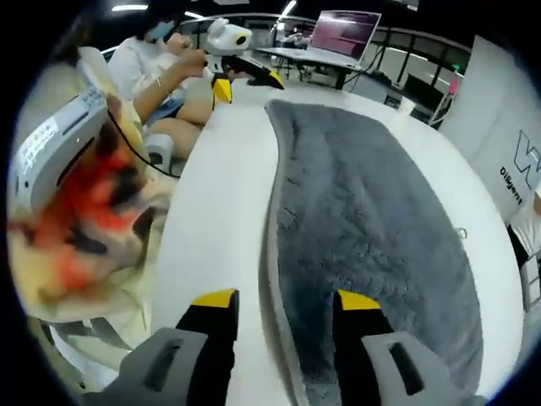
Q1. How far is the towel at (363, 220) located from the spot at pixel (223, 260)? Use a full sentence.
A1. Measured in 3D, the distance from the towel at (363, 220) to the spot at pixel (223, 260) is 6 inches.

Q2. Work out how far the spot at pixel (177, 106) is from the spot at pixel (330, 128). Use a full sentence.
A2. The distance of the spot at pixel (177, 106) from the spot at pixel (330, 128) is about 29 inches.

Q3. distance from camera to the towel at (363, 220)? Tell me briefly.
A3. The depth of the towel at (363, 220) is 7 inches.

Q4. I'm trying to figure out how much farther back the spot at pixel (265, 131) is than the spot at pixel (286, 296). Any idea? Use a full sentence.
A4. With the spot at pixel (286, 296) set to zero depth, the spot at pixel (265, 131) sits at 6 inches.

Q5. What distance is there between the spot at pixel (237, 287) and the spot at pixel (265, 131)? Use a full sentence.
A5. The straight-line distance between the spot at pixel (237, 287) and the spot at pixel (265, 131) is 10 inches.

